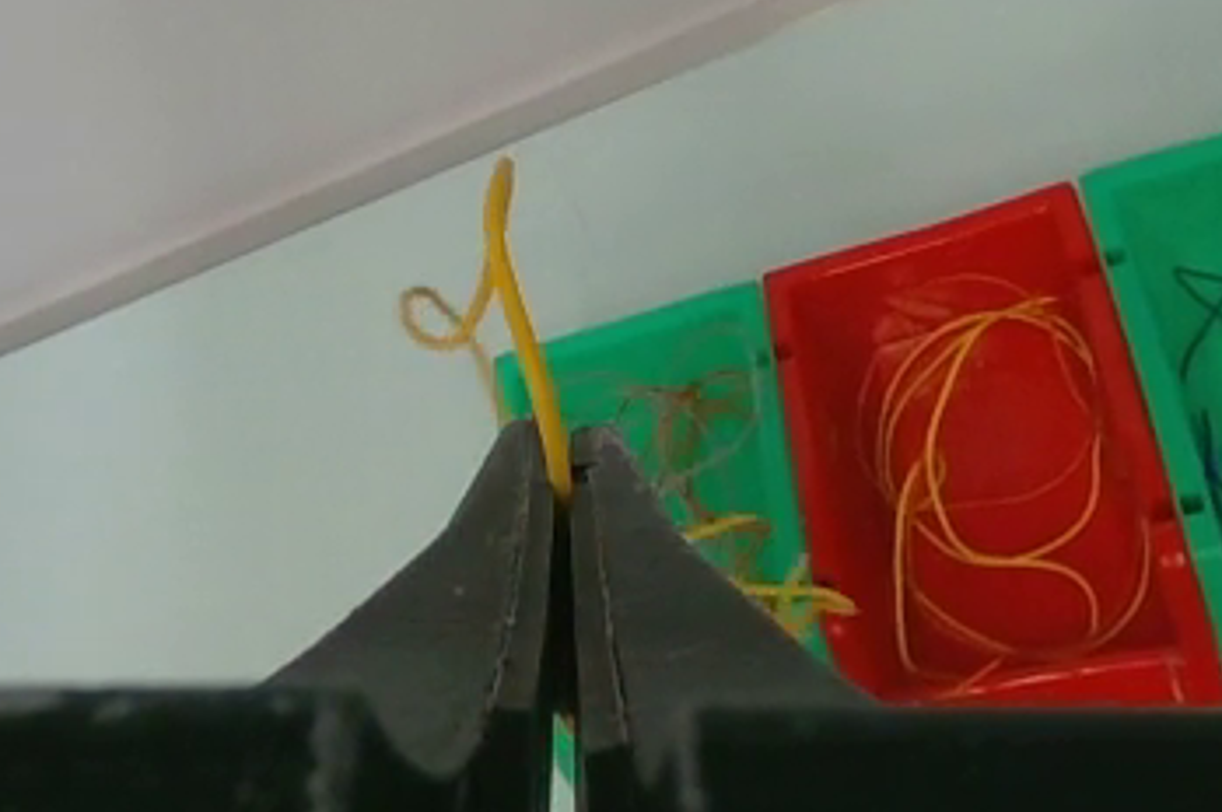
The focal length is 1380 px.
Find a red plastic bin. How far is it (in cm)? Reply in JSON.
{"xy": [1045, 418], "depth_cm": 53.2}
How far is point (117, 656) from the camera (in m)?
0.728
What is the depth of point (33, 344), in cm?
86.1
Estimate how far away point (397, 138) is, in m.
0.761
